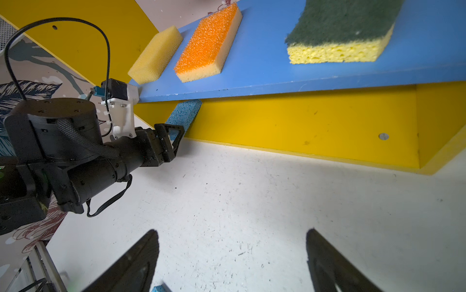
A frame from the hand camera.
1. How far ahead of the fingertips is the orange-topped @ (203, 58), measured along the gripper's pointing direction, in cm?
16.4cm
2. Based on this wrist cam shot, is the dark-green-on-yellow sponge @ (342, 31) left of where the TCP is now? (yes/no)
No
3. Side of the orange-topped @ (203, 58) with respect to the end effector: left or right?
Left
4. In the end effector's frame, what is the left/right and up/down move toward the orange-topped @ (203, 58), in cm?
3.8cm left / 8.6cm up
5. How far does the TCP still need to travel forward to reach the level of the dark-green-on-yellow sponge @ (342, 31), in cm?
7.5cm
